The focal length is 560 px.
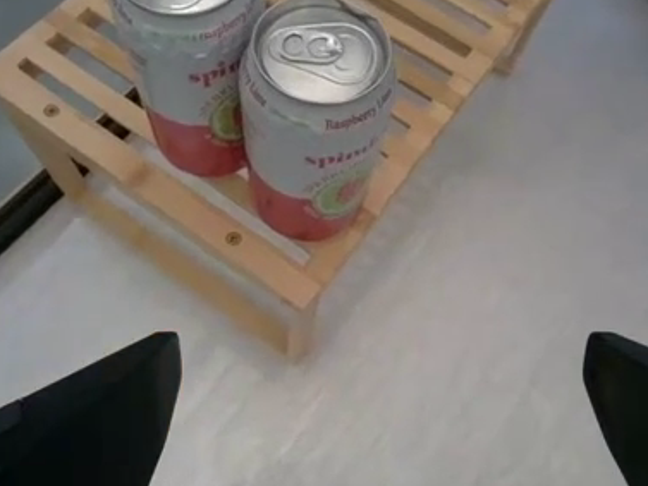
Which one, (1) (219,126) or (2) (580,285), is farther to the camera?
(2) (580,285)

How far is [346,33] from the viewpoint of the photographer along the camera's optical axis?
0.712 feet

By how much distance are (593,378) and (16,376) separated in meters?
0.45

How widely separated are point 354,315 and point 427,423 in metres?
0.10

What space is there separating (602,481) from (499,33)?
354 millimetres

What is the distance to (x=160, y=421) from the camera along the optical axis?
98 mm

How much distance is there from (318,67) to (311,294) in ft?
0.43

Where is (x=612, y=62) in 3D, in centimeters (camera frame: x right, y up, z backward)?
(31.5, 19.7, -60.7)

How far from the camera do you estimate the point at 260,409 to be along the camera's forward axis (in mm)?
438

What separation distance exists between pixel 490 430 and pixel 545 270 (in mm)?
154

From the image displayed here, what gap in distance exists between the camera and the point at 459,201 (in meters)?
0.52

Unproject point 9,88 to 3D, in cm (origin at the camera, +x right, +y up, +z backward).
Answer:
(-19.1, 9.4, -34.0)

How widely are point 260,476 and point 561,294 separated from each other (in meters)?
0.30

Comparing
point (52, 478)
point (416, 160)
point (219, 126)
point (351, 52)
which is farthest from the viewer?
point (416, 160)

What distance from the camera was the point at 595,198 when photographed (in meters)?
0.54

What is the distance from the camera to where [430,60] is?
0.37 m

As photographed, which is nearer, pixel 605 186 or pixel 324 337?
pixel 324 337

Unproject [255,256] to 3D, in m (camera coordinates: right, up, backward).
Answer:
(-0.038, -0.008, -0.309)

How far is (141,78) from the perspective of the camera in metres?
0.25

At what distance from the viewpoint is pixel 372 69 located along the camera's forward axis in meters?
0.21

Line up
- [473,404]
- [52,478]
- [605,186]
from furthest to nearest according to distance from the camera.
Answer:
[605,186], [473,404], [52,478]

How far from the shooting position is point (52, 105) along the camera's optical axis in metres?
0.34

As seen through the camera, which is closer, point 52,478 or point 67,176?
point 52,478
